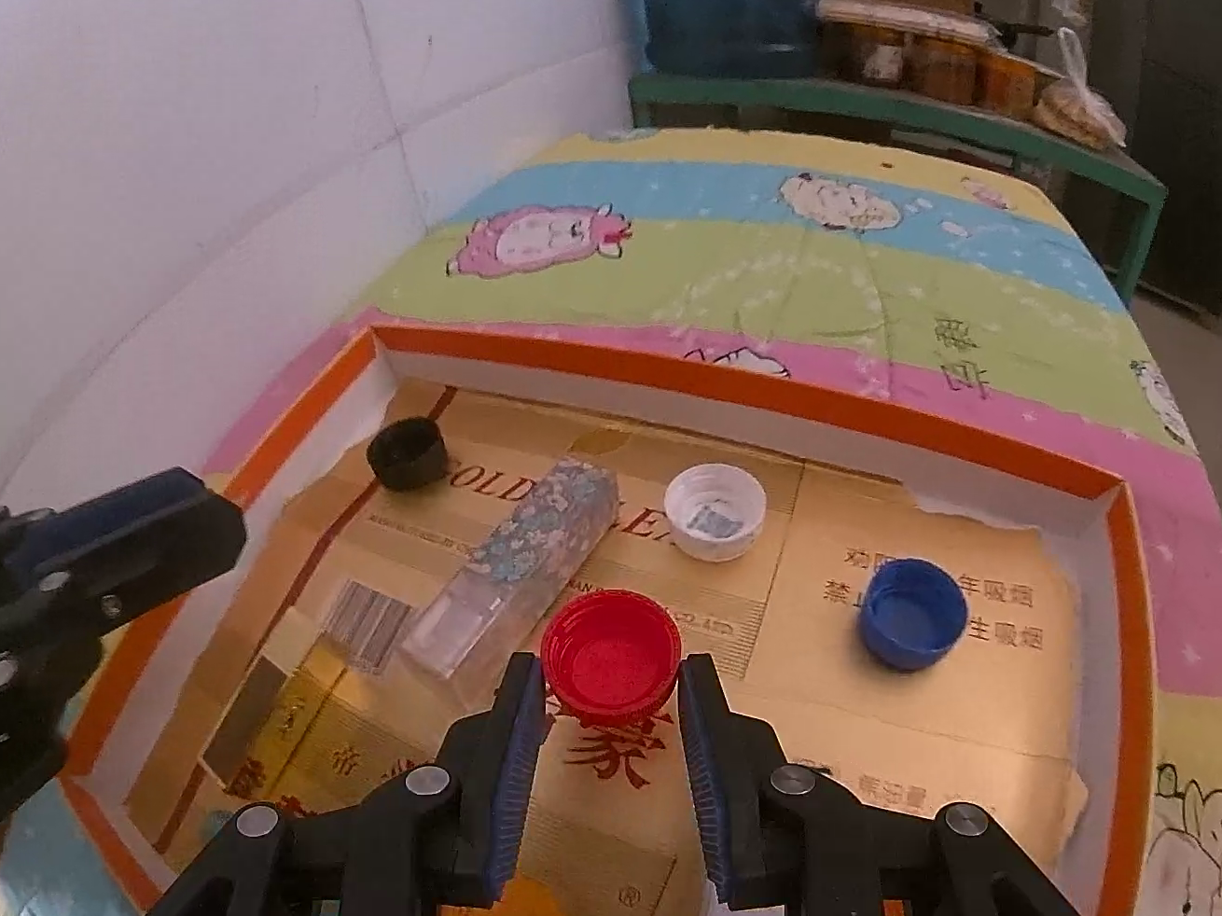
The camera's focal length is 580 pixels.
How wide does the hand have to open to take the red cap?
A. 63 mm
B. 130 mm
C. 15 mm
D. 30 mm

D.

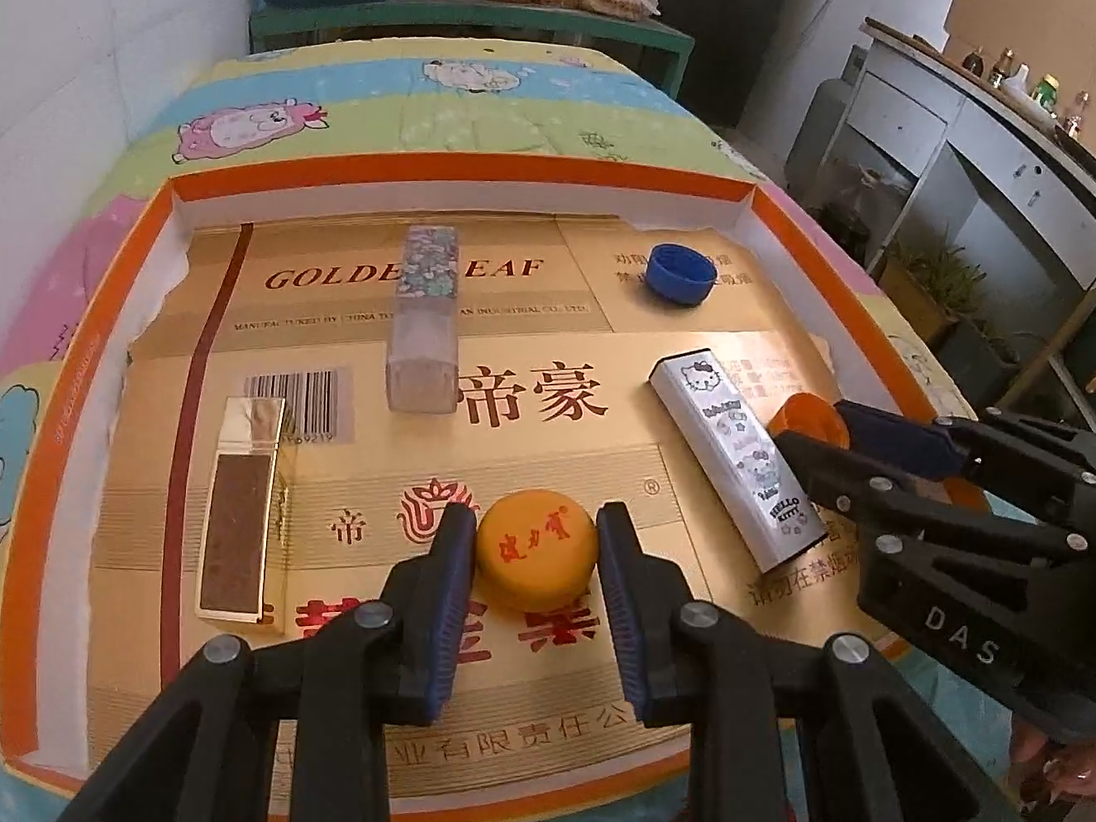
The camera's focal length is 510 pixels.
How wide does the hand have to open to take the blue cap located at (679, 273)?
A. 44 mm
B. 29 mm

B.

